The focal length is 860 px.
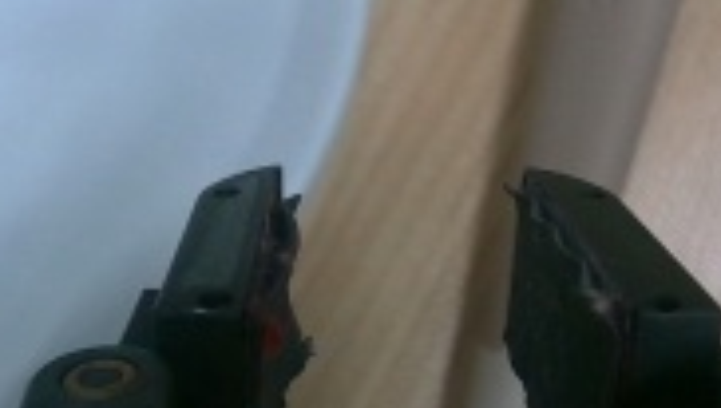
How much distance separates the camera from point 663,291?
0.253 ft

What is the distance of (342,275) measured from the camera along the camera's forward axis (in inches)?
6.26

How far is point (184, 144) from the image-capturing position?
0.152 m

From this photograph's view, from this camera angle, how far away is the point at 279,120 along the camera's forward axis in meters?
0.154

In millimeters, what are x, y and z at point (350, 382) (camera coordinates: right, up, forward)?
(-2, -32, 155)

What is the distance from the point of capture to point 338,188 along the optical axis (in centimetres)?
16.3

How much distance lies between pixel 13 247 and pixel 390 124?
0.237 ft

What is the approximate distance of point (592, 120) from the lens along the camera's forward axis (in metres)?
0.151

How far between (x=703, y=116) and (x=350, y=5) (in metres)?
0.072

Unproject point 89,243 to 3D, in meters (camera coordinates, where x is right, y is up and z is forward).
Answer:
(-0.047, -0.007, 0.147)

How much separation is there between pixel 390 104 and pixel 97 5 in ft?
0.191

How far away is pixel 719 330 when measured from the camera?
7.4 centimetres

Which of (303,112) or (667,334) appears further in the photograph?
(303,112)

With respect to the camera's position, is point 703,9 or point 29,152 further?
point 703,9

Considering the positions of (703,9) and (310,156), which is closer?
(310,156)

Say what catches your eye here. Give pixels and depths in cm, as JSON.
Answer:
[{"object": "spoon", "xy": [592, 37], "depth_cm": 15.5}]

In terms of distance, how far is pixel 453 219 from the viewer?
16.3cm
